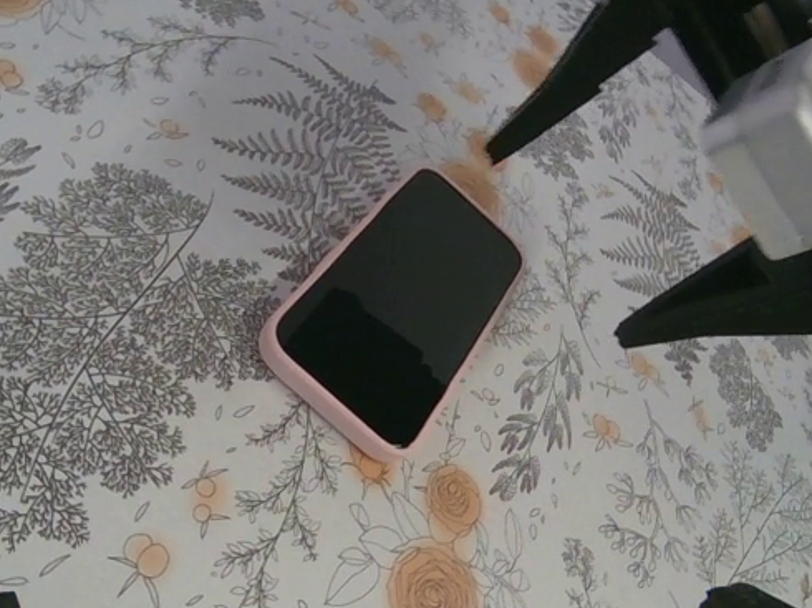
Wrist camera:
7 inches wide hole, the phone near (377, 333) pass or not yes
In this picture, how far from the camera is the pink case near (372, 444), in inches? 10.7 inches
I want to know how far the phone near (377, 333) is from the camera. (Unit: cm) 29.2 centimeters
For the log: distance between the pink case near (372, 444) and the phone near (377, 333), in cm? 4.7 centimeters
